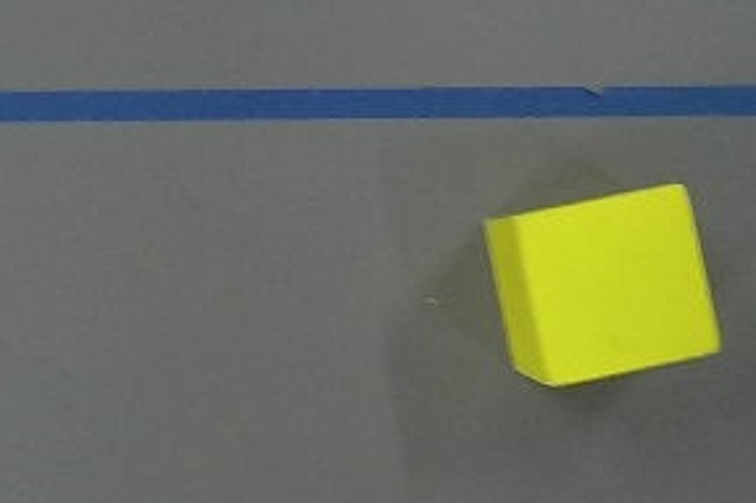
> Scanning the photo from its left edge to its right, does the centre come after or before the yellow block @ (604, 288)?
before
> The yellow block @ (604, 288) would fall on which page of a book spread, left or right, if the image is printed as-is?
right
